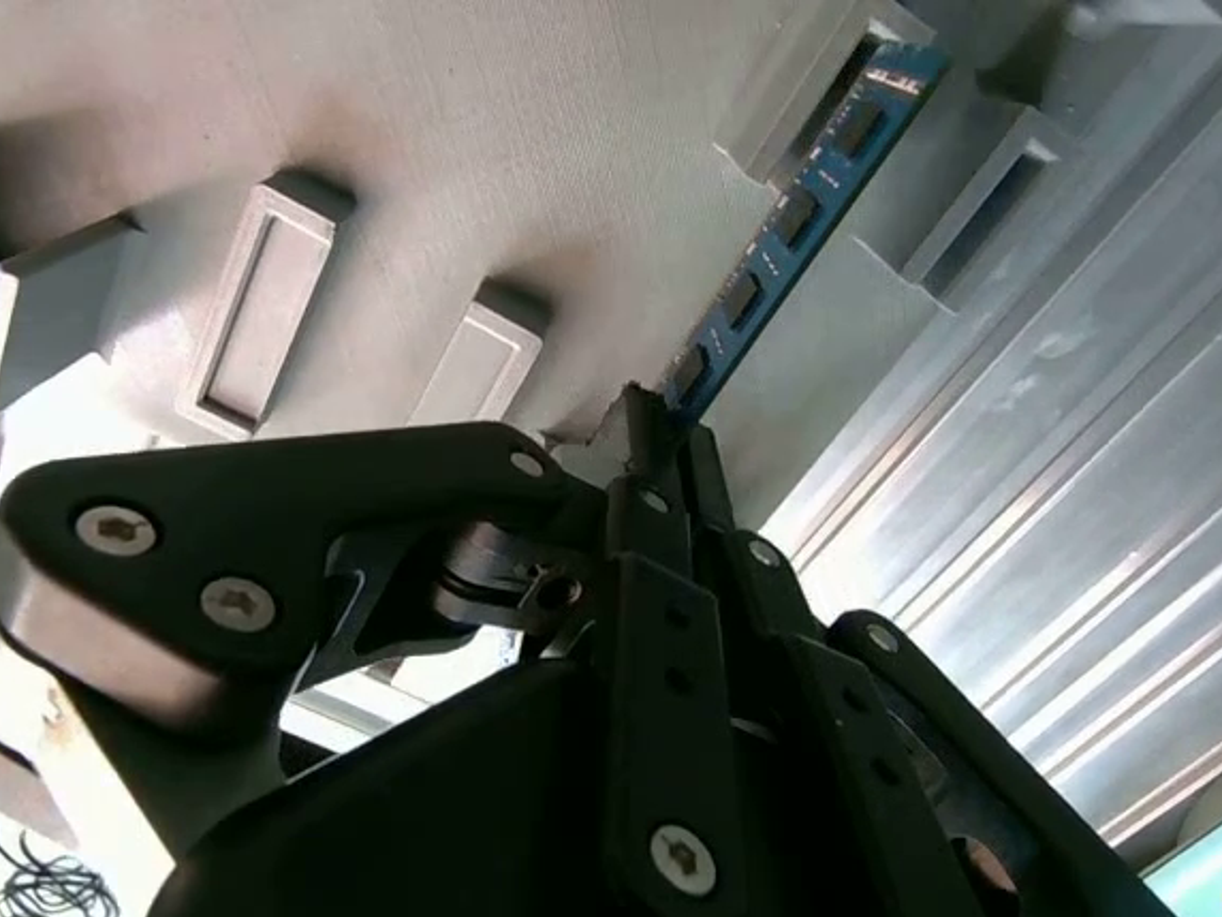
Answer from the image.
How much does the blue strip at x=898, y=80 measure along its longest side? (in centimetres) About 7 centimetres.
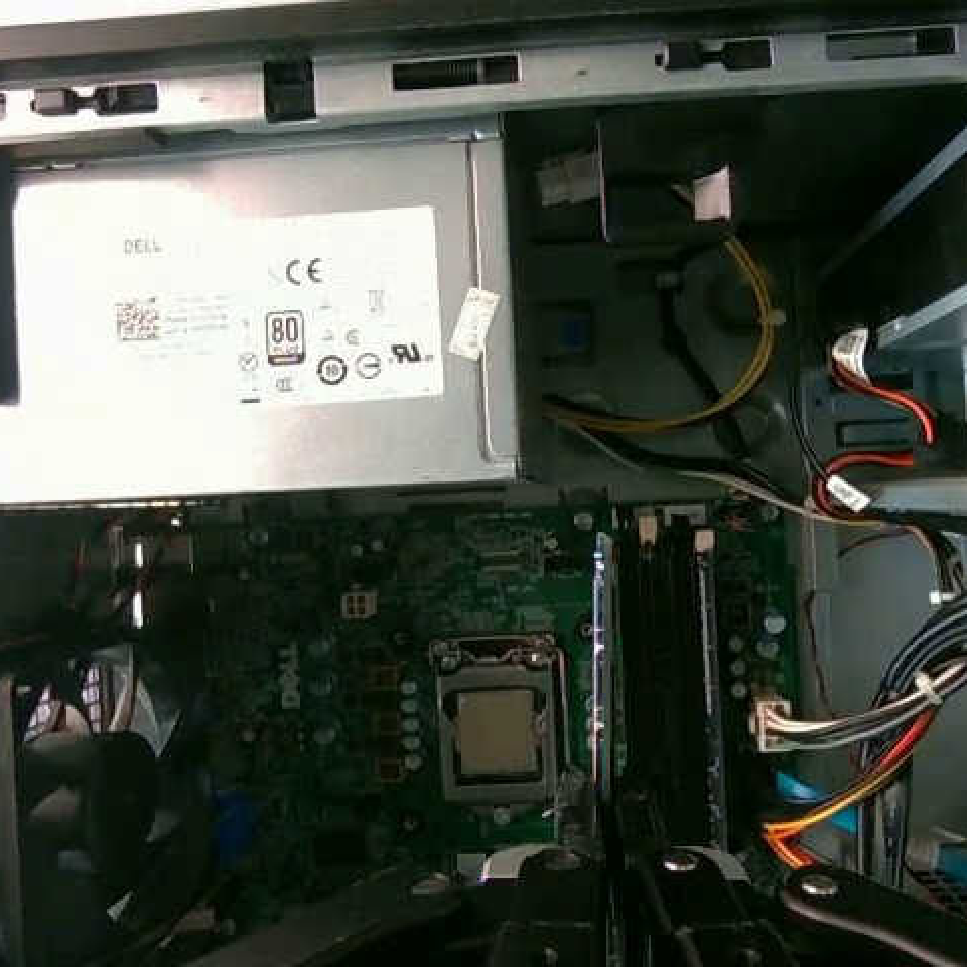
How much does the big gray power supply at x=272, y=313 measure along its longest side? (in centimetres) About 11 centimetres.
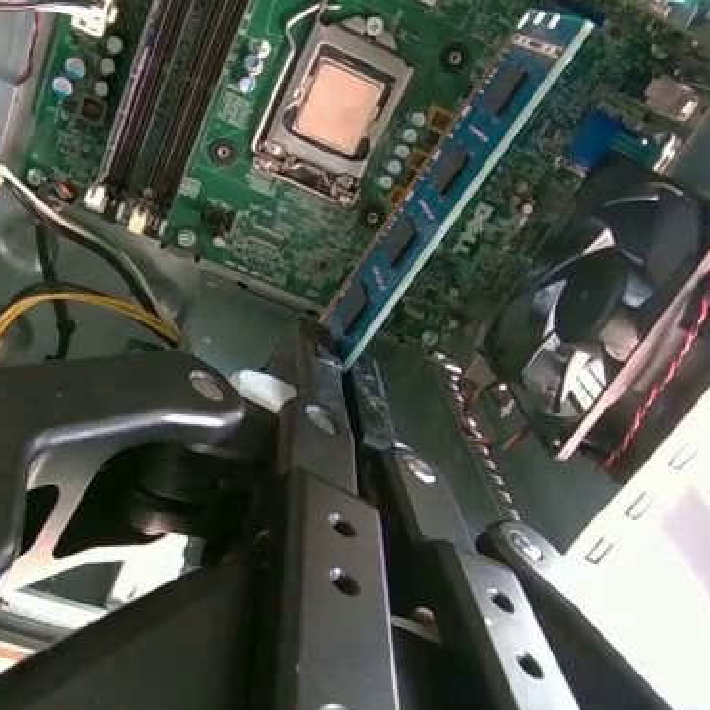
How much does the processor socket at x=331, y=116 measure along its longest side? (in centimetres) About 7 centimetres.
